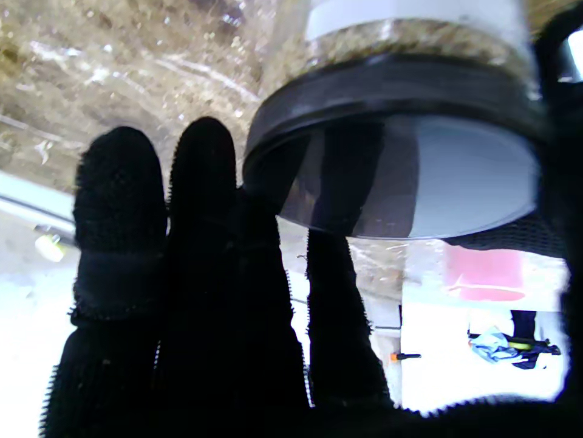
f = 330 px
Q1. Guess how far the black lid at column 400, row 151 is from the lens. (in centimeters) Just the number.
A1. 8.3

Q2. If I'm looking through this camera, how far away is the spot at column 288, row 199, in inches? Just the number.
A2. 4.5

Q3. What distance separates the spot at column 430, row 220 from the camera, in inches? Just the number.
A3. 4.5

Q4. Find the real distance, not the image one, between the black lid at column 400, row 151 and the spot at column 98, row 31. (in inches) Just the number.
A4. 7.2

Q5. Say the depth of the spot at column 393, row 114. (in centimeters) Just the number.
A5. 7.1

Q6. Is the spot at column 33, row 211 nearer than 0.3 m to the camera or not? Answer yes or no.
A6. no

